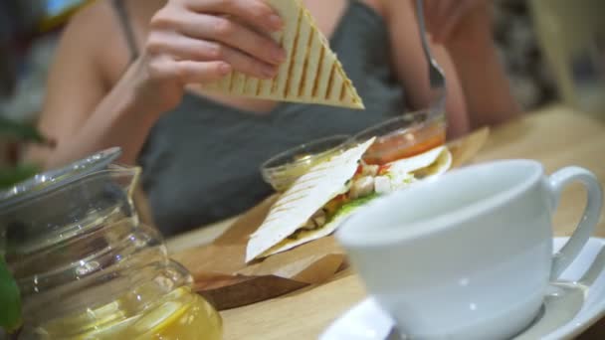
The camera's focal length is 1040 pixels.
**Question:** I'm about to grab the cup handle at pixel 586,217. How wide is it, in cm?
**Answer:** about 2.4 centimetres

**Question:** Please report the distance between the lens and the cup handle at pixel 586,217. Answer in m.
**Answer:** about 0.541 metres

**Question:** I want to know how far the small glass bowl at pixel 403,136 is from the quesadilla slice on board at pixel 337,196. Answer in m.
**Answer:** about 0.092 metres

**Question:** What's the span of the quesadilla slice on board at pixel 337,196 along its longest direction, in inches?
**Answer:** about 6.1 inches

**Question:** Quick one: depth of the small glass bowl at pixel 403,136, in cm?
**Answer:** about 80.9 centimetres

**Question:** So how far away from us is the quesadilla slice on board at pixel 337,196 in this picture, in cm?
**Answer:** about 74.8 centimetres

